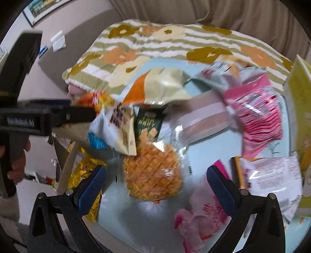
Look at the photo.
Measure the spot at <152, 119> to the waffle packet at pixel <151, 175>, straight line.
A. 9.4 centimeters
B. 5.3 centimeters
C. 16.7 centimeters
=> A. 9.4 centimeters
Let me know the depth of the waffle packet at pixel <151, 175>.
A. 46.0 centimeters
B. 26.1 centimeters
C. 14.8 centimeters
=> C. 14.8 centimeters
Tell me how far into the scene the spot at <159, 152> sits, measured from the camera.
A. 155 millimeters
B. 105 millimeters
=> A. 155 millimeters
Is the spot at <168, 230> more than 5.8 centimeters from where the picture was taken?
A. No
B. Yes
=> B. Yes
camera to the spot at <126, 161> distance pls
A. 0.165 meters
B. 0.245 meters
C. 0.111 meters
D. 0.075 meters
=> A. 0.165 meters
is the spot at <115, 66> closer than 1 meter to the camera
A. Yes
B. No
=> A. Yes
